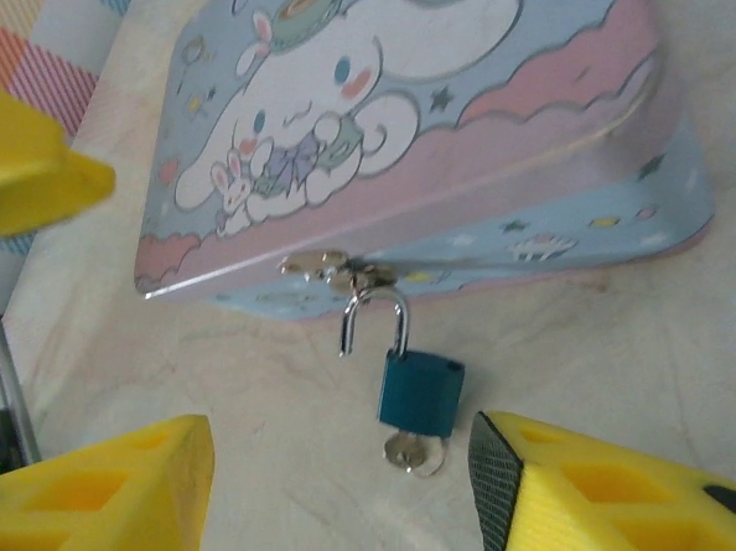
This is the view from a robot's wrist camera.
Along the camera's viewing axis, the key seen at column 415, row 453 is 16.4 cm out.
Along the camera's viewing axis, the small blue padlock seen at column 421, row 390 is 14.8 cm out.
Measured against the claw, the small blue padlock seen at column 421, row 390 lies right.
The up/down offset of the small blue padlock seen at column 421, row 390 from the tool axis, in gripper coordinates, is 3.0 cm down.
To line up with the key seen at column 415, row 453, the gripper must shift right.
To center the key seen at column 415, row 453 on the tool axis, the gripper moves 2.6 cm right and 6.0 cm down.
